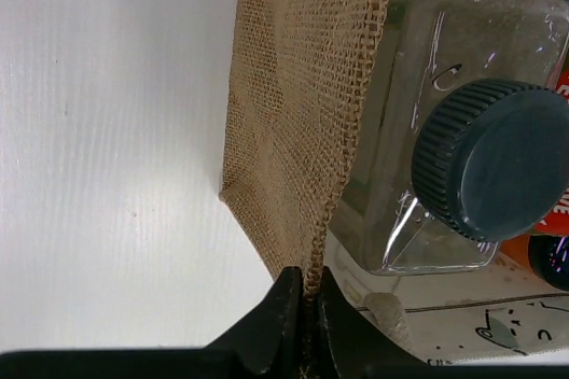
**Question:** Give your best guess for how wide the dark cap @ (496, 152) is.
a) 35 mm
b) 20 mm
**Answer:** a)

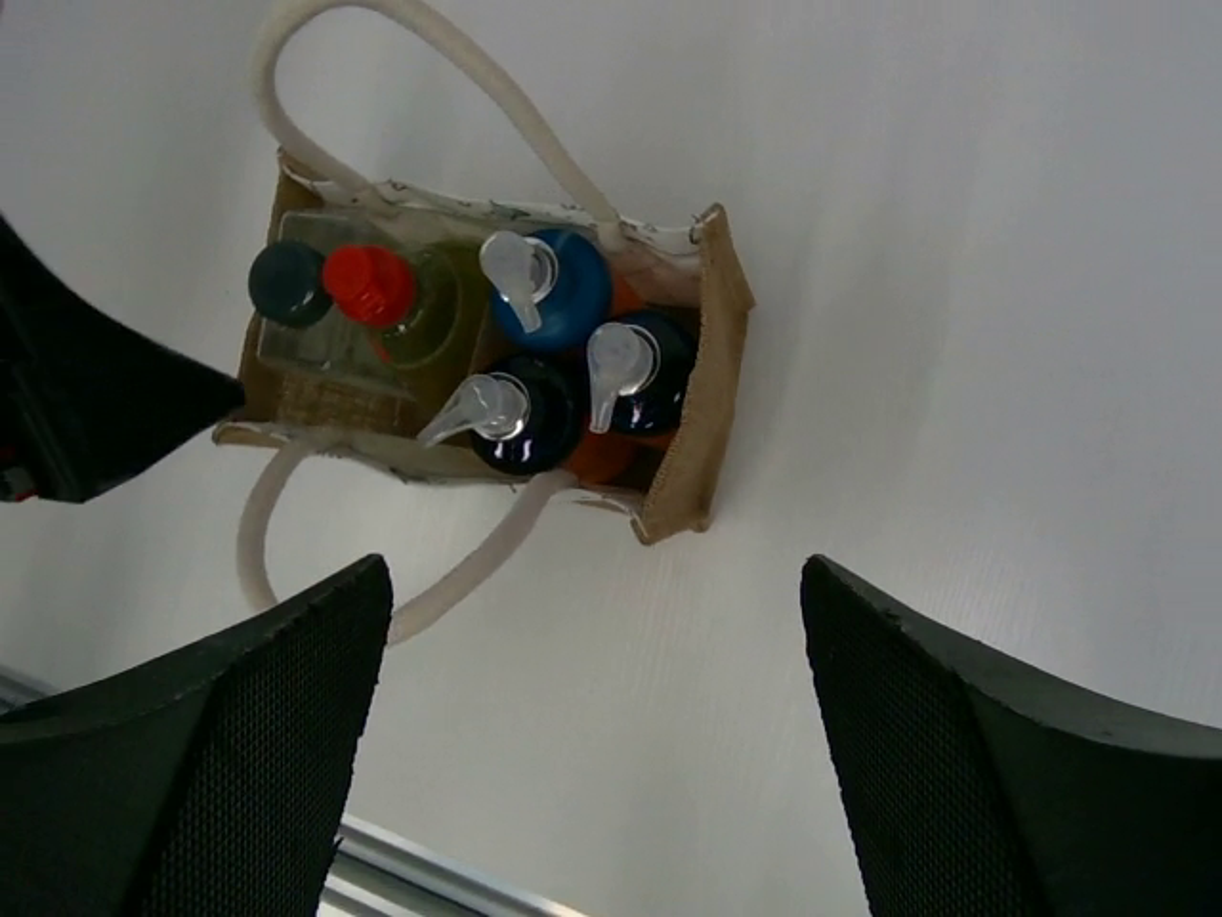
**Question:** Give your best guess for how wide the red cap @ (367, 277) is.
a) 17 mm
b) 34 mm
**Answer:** b)

